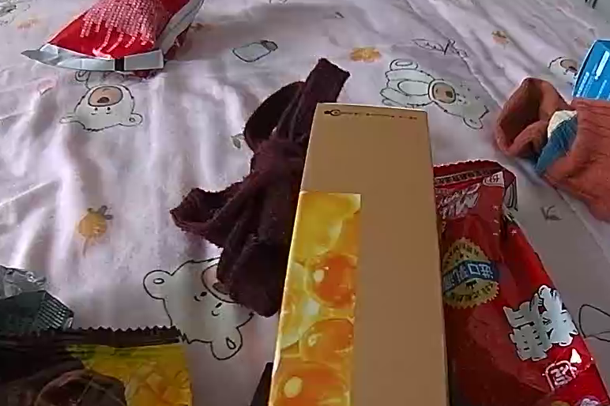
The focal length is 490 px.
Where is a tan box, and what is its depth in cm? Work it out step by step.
Pixel: (363, 313)
Edges: (278, 329), (444, 337)
Size in pixels = √((444 − 278)² + (337 − 329)²) = 166 px
Real size ≈ 3.4 cm
Distance = focal length × real size ÷ size in pixels = 490 × 3.4 ÷ 166 = 10.0 cm
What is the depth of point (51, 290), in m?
0.139
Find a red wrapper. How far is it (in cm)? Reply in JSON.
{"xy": [513, 313], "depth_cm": 13.2}
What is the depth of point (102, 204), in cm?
16.5
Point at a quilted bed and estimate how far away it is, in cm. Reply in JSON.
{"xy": [39, 171], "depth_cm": 17.1}
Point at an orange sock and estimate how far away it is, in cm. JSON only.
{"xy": [600, 155], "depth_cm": 19.4}
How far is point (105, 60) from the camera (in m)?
0.207
